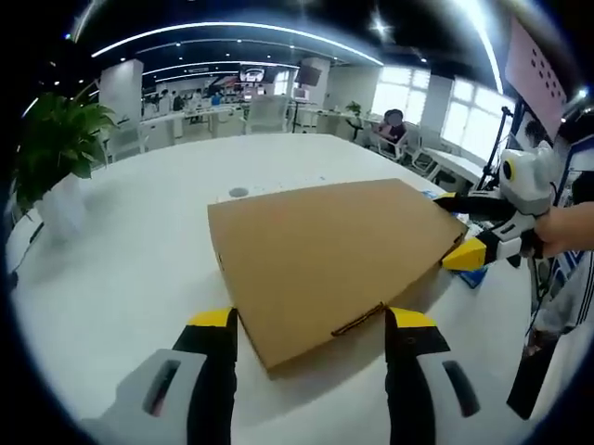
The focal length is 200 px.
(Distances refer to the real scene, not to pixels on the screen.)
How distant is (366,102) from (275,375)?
19.684 ft

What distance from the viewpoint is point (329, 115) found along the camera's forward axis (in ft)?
10.738

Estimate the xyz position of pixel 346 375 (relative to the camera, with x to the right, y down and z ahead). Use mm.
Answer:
(36, 141, 144)

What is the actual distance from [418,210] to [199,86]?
21.316ft

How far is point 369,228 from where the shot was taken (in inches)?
7.02

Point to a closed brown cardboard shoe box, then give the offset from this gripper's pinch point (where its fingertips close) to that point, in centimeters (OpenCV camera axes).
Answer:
[325,255], offset (1.5, -2.9, 1.9)

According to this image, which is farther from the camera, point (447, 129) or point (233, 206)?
point (447, 129)

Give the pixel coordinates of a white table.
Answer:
[130, 260]

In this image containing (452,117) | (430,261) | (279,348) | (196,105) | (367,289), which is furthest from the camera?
(196,105)

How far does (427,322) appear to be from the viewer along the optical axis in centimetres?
8.1

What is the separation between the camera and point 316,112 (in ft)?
10.427

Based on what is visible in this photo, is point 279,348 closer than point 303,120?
Yes

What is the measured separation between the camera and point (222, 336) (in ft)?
0.245

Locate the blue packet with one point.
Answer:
(474,277)

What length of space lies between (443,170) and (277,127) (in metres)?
2.046

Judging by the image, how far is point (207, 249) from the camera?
0.250m

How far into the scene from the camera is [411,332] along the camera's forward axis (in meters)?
0.076

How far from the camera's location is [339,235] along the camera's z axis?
16.4cm

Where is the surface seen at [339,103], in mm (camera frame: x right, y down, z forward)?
(975, -3890, 5286)

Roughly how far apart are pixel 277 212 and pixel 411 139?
3.506 metres
